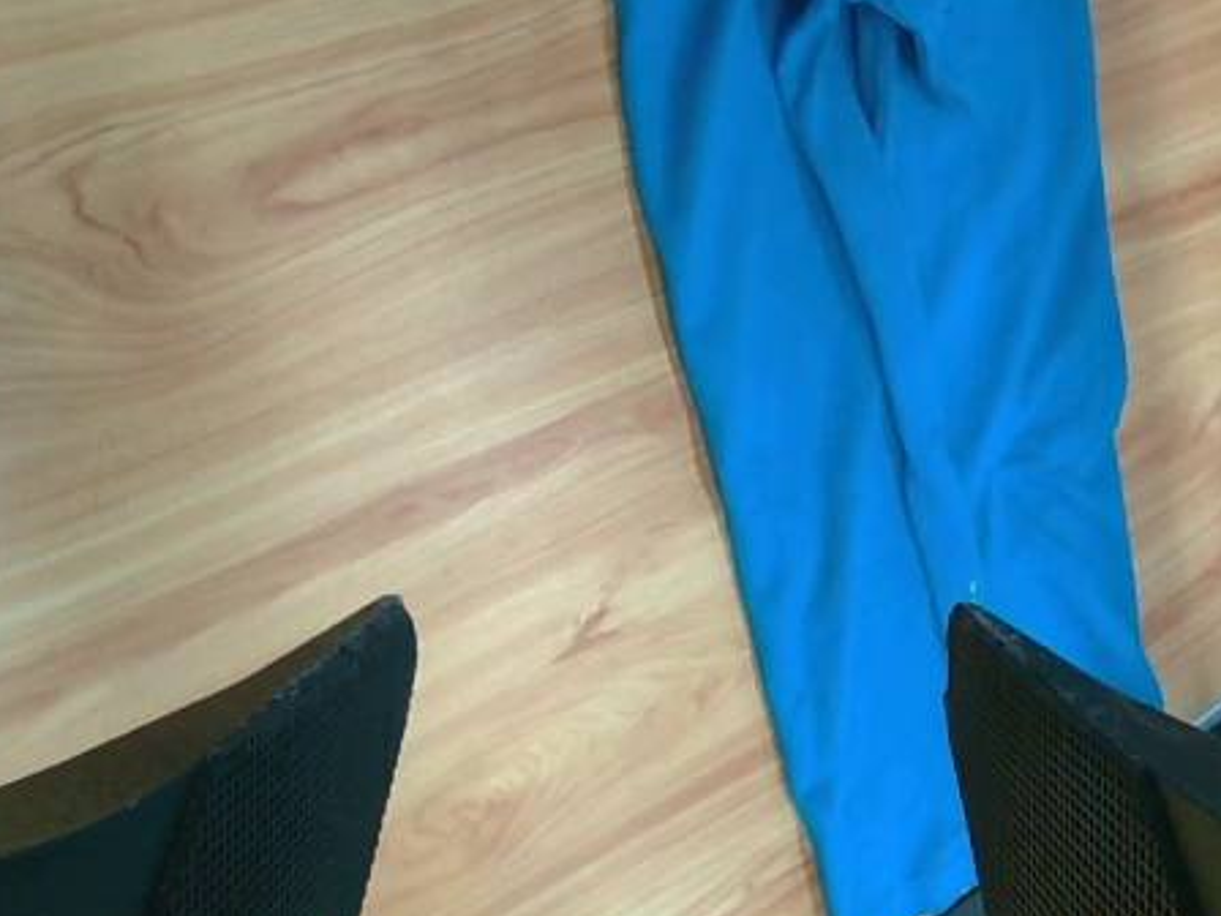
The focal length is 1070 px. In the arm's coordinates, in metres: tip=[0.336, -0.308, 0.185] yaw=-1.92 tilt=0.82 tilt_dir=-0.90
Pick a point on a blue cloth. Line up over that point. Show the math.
Blue cloth: pixel (857, 36)
Going straight down, the gripper lands at: (374, 449)
Error right in the picture ≈ 0.155 m
Error up in the picture ≈ 0.124 m
Picture right, in the arm's axes = (cos(yaw), sin(yaw)) = (cos(-1.92), sin(-1.92)) = (-0.342, -0.940)
Picture up, in the arm's axes = (-sin(yaw), cos(yaw)) = (0.940, -0.342)
Move = error right * picture right + error up * picture up = 0.155 * (-0.342, -0.940) + 0.124 * (0.940, -0.342) = (0.064, -0.188) m
Goal = tip + move = (0.336, -0.308) + (0.064, -0.188) = (0.400, -0.496) m
Length of the move = sqrt(0.064^2 + (-0.188)^2) = 0.199 m
Lined up before the move (within 0.02 m)? 0.199 >= 0.02, so no
